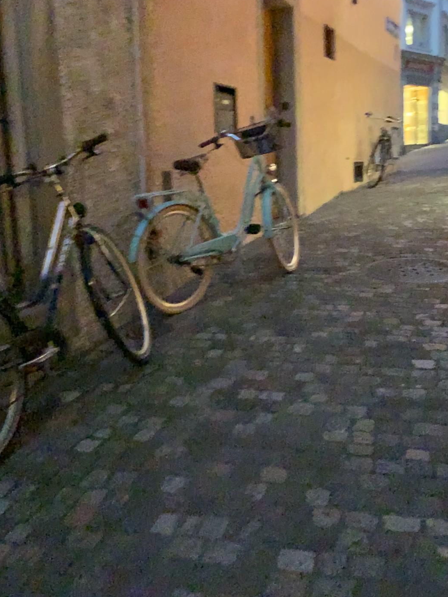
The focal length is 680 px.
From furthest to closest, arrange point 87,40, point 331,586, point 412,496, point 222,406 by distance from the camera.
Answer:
1. point 87,40
2. point 222,406
3. point 412,496
4. point 331,586

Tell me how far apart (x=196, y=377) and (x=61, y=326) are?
2.49 ft

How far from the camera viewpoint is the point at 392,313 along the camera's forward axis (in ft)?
12.4

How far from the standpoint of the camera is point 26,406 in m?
2.91

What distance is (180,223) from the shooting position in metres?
4.11

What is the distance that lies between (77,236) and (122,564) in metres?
1.59

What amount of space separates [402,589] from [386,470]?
0.55 metres

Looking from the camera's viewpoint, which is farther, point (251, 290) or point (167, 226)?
point (251, 290)

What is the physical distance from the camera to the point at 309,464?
233cm

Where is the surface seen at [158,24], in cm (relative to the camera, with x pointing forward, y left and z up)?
(423, 42, 173)

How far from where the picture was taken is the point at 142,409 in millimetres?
2841

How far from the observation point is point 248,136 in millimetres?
4791

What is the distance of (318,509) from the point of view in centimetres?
208

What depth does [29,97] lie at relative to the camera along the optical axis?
121 inches

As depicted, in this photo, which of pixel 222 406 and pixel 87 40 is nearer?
pixel 222 406

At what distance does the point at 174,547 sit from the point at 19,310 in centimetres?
152

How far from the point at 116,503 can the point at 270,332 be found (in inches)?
61.3

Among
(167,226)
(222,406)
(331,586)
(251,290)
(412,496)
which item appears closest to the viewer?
(331,586)

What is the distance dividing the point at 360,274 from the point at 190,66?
1.88 meters

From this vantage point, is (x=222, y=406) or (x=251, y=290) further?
(x=251, y=290)

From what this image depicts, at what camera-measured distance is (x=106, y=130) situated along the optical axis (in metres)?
3.67

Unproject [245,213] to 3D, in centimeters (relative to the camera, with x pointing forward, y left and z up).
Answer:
(443, -14, 55)

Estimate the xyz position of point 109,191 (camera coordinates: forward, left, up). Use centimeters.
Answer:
(373, 62, 59)
